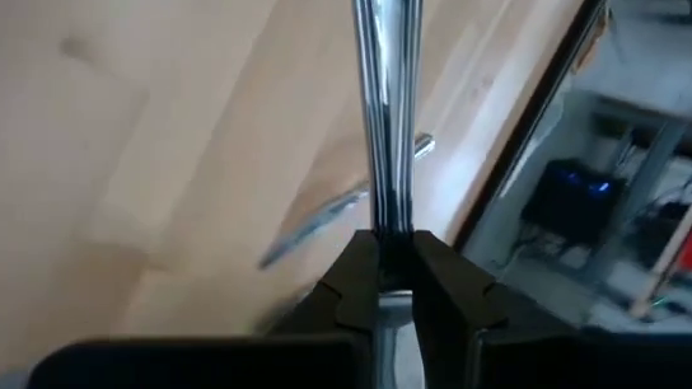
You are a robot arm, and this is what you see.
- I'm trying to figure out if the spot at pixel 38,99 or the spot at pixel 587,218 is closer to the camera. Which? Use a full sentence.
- Looking at the spot at pixel 38,99 and the spot at pixel 587,218, what sits nearer the lens is the spot at pixel 38,99.
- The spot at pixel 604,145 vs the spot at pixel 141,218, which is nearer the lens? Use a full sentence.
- Of the spot at pixel 604,145 and the spot at pixel 141,218, the lower depth value goes to the spot at pixel 141,218.
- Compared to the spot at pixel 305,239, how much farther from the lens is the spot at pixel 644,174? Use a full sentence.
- The depth of the spot at pixel 644,174 exceeds that of the spot at pixel 305,239 by 220.1cm.
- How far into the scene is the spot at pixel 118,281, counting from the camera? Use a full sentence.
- The scene depth at the spot at pixel 118,281 is 28.0cm.
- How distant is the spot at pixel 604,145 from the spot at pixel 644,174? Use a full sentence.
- The Euclidean distance from the spot at pixel 644,174 to the spot at pixel 604,145 measures 46.1cm.
